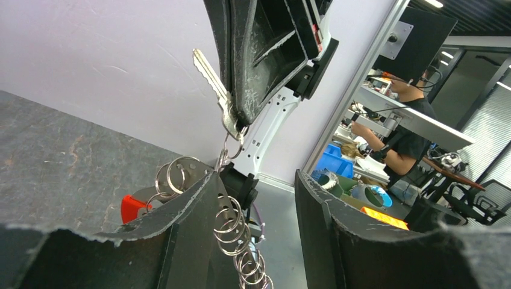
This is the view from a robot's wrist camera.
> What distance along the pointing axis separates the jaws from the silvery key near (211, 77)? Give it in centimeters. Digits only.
3
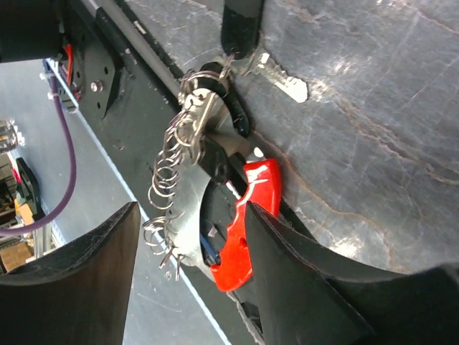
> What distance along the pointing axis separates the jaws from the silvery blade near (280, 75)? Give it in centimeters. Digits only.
5
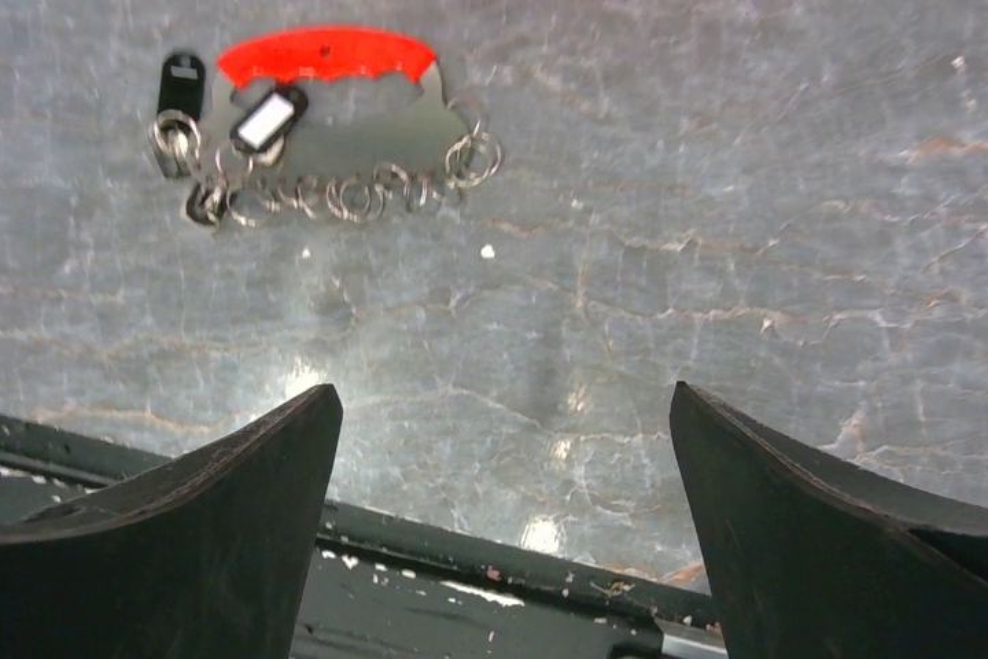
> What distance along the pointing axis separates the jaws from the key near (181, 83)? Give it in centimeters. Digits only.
23
